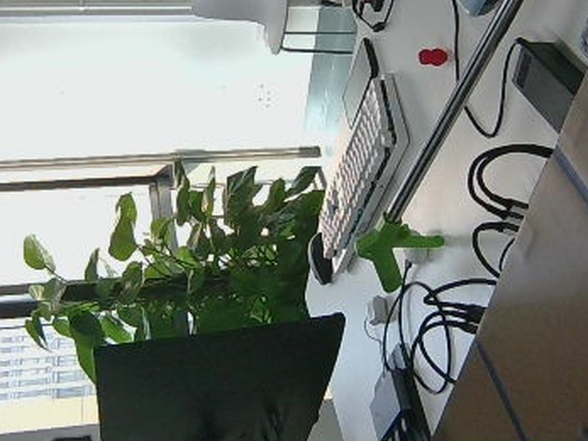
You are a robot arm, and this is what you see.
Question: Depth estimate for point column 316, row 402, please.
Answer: 45.2 in

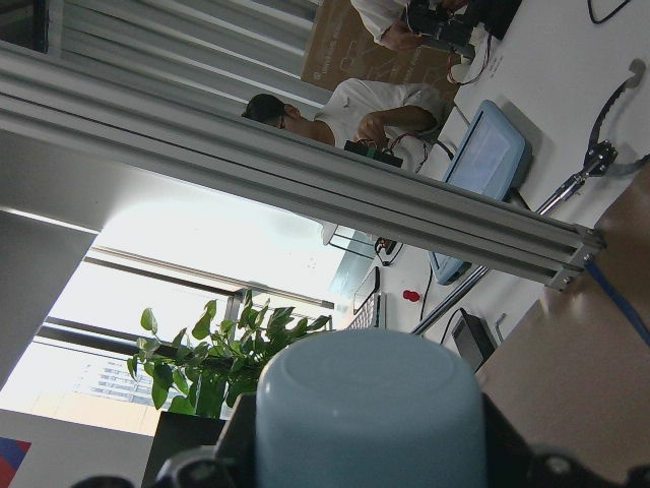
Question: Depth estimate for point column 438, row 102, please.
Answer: 57.3 in

